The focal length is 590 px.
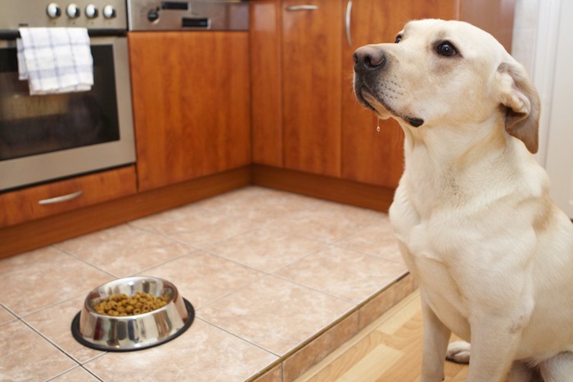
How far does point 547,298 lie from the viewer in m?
1.34

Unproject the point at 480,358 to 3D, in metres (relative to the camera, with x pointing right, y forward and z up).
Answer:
(0.45, 1.35, -0.39)

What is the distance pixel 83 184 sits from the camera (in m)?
2.63

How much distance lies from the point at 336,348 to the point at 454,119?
3.25ft

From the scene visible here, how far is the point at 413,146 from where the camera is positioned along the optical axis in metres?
1.40

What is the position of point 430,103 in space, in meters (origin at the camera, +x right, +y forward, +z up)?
(0.32, 1.29, 0.19)

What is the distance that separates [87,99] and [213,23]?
0.83 m

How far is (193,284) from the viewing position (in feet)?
7.31

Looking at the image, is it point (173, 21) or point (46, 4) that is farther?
point (173, 21)

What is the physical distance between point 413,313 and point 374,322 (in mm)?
164

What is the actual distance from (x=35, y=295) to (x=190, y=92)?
4.38ft

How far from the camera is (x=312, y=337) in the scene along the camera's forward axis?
1862 mm

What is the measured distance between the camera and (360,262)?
240 cm

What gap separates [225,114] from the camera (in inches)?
128

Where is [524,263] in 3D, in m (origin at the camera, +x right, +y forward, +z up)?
(0.52, 1.29, -0.16)

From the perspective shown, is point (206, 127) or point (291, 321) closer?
point (291, 321)

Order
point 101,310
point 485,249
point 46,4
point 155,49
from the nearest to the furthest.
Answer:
point 485,249
point 101,310
point 46,4
point 155,49

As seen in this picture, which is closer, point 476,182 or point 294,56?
point 476,182

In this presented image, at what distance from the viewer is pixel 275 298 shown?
2.11m

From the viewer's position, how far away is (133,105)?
2785mm

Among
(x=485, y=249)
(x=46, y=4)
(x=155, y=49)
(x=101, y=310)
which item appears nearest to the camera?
(x=485, y=249)

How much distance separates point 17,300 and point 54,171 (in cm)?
64

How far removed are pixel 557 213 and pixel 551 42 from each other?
1756 millimetres
